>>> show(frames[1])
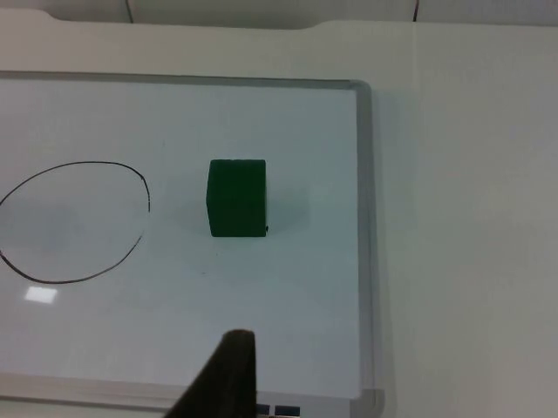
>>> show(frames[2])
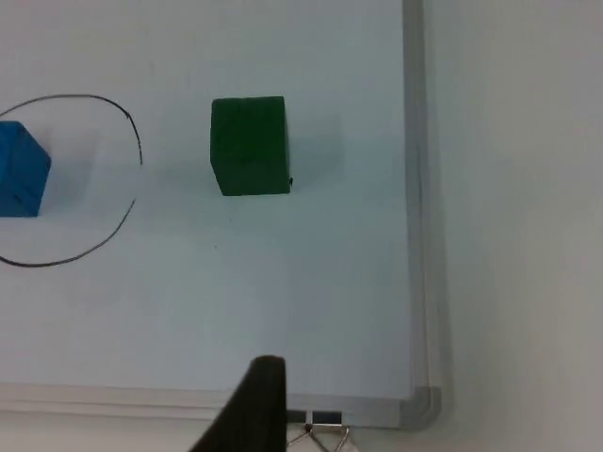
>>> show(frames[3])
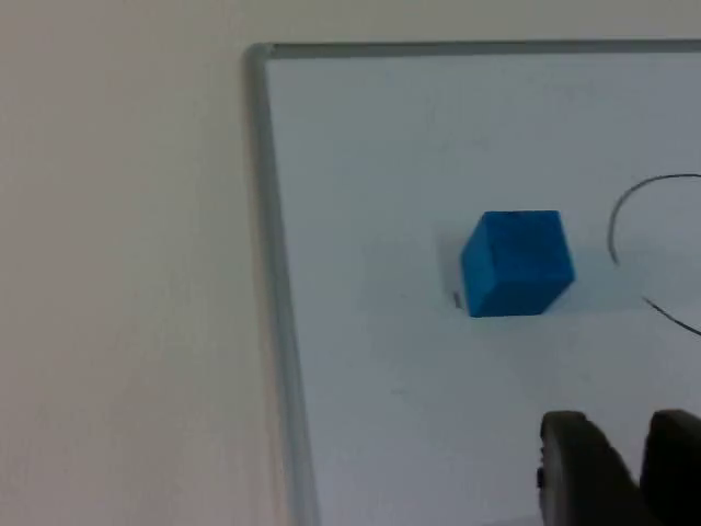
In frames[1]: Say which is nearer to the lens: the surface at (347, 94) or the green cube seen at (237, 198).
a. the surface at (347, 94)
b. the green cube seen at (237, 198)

b

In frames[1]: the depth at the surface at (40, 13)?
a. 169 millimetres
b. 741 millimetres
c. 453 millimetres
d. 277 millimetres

b

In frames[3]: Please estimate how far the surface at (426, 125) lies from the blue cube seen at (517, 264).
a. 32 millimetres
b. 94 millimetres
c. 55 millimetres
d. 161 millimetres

d

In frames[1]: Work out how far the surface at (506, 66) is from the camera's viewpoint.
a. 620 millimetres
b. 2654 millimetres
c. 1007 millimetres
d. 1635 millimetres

a

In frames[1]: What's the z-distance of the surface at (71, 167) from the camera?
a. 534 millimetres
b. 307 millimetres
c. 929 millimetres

a

